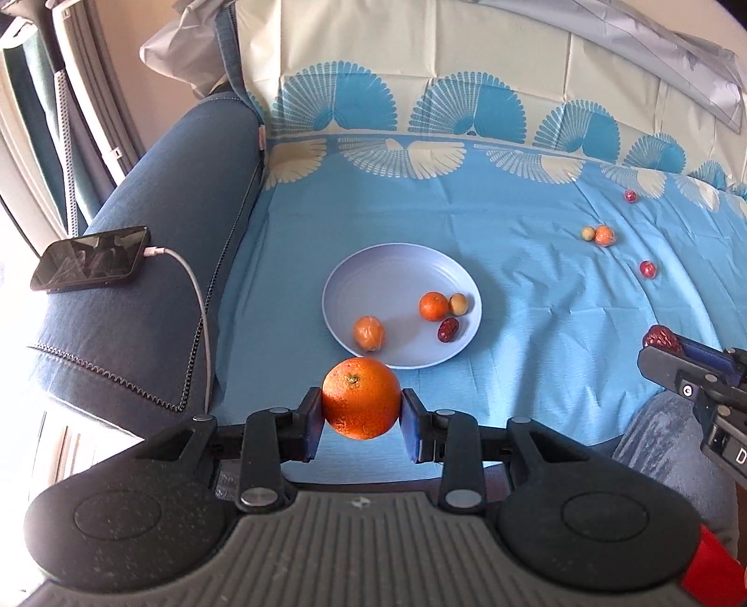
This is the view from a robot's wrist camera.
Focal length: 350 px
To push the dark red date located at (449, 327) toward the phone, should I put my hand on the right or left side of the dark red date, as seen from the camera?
Right.
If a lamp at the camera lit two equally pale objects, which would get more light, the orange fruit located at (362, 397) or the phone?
The orange fruit.
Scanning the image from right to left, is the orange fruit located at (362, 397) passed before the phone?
Yes.
